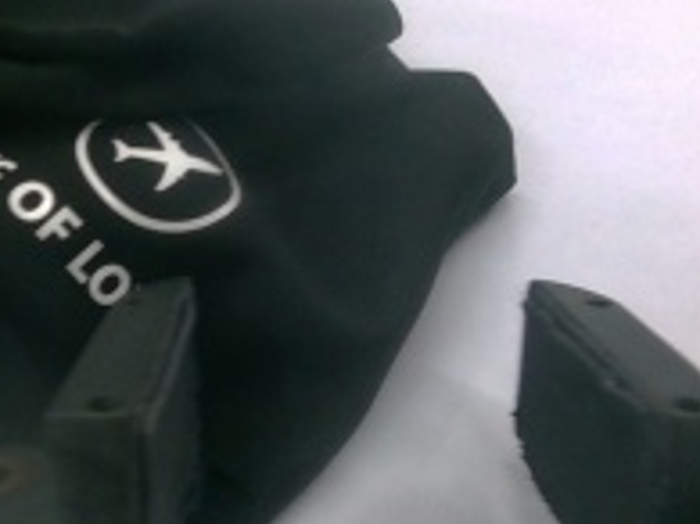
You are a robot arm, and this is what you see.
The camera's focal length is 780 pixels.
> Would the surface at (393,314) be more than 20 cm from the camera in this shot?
No.
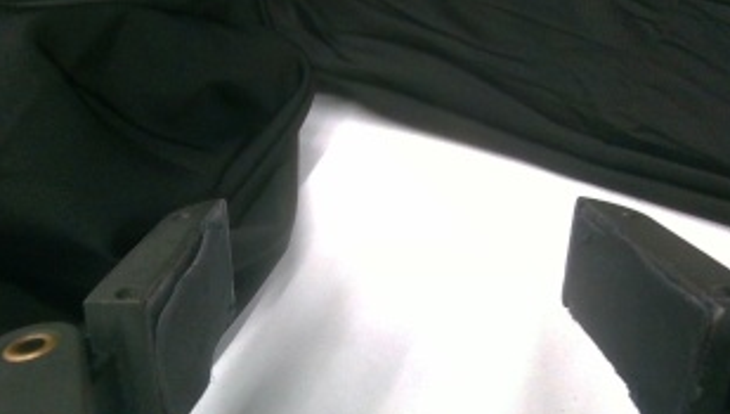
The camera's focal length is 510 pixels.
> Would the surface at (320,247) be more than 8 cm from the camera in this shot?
Yes.
